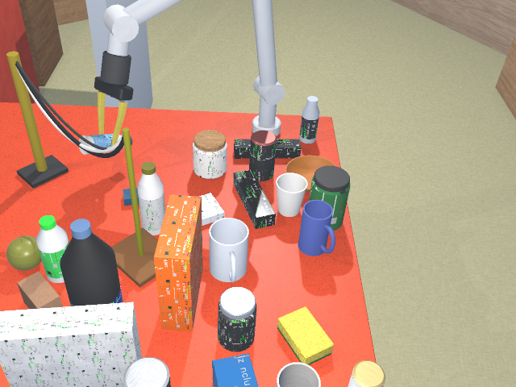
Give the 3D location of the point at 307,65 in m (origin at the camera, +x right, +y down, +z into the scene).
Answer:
(0.295, -0.761, 3.307)

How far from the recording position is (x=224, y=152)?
1.42 m

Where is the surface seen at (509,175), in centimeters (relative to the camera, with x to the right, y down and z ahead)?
(117.8, -8.5, 259.6)

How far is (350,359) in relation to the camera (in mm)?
1063

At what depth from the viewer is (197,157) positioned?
1.41 meters

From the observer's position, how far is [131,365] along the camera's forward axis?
908 mm

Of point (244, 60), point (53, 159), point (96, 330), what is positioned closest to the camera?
point (96, 330)

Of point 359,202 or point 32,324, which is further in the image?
point 359,202

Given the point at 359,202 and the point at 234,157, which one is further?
the point at 359,202

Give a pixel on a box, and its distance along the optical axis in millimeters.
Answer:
(210, 210), 1330 millimeters

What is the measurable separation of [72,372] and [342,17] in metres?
3.42

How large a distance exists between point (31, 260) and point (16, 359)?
0.30m

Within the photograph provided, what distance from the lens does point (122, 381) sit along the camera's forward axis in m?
0.98

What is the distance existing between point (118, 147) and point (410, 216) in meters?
1.59

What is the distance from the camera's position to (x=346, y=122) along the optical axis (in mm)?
2861

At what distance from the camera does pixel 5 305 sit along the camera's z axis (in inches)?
44.01

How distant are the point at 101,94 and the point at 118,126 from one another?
0.10 m

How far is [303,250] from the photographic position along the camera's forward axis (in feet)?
4.14
